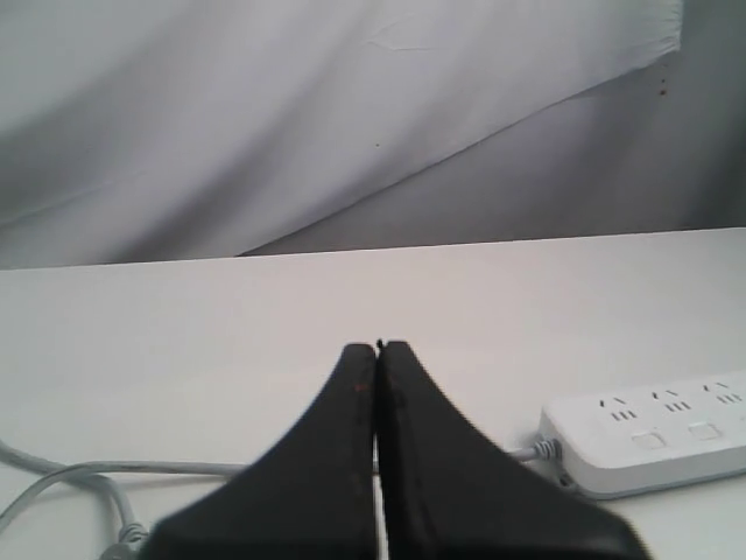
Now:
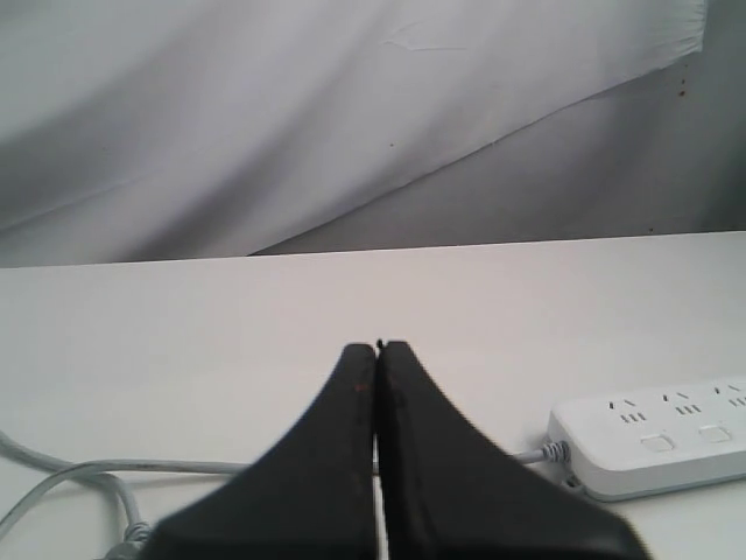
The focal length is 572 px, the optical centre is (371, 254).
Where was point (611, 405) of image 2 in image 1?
[601, 403]
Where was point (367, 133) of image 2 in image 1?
[356, 133]
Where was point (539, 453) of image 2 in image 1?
[531, 451]
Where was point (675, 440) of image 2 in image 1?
[666, 437]
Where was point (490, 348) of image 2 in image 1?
[481, 347]
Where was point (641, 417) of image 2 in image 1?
[632, 414]
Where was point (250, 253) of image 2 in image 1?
[240, 253]
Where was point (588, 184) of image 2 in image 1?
[573, 185]
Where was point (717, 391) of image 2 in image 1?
[706, 388]
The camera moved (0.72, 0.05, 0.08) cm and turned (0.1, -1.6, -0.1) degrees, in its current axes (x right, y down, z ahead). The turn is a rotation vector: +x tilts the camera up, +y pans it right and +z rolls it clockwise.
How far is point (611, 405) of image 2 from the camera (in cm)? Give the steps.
Same point in image 1: (601, 403)
Lens distortion: small
Corrected for the turn = (601, 403) rotated by (-0.1, 1.6, 0.1) degrees = (620, 406)
Parallax in x = 620 - 611 = 9 px, too small to triangulate
Depth by eye ~ 39.4 cm
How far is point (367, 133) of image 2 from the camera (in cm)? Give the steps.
Same point in image 1: (356, 133)
Lens distortion: small
Corrected for the turn = (356, 133) rotated by (-0.1, 1.6, 0.1) degrees = (372, 134)
Parallax in x = 372 - 367 = 5 px, too small to triangulate
Depth by eye ~ 84.2 cm
